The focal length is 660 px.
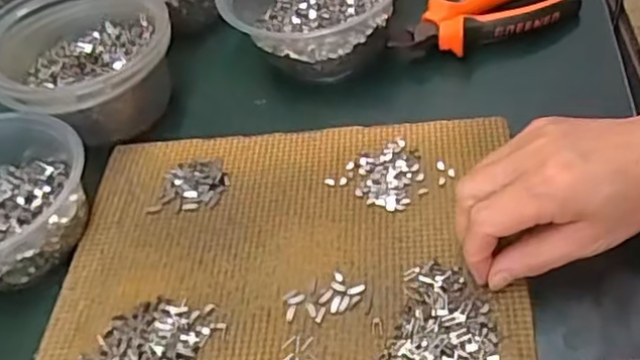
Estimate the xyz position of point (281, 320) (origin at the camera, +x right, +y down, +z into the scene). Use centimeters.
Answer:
(-1.8, 7.6, 36.9)

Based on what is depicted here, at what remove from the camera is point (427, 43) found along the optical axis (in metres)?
0.488

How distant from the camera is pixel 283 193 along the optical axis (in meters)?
0.429

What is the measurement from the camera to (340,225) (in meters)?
0.403

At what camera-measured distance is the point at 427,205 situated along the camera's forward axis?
1.298ft

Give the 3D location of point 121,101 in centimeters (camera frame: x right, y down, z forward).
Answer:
(-12.4, -5.1, 46.4)

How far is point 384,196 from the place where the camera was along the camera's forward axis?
0.405 metres

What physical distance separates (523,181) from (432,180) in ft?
0.313

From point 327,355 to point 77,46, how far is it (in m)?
0.303

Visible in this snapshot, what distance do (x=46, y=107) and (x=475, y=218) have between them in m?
0.279

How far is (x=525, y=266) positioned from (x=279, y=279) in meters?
0.141

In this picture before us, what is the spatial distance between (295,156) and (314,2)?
15.9cm

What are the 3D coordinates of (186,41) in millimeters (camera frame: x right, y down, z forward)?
(-100, -109, 551)

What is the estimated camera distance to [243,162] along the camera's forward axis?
1.487ft

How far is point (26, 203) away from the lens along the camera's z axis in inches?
18.01

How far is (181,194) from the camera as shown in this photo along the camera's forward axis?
0.442 meters

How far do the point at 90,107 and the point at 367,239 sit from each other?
19.8cm

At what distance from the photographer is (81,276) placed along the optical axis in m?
0.423
